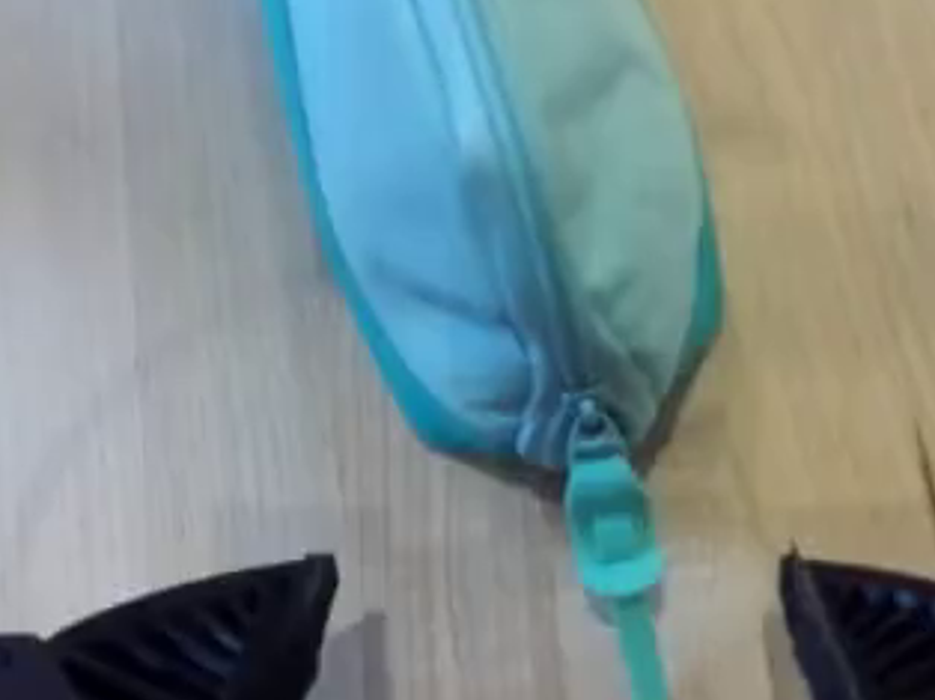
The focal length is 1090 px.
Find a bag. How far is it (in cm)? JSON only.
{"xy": [489, 171], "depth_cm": 17.9}
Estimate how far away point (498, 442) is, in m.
0.23
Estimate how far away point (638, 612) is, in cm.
24.0
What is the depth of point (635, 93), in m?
0.21
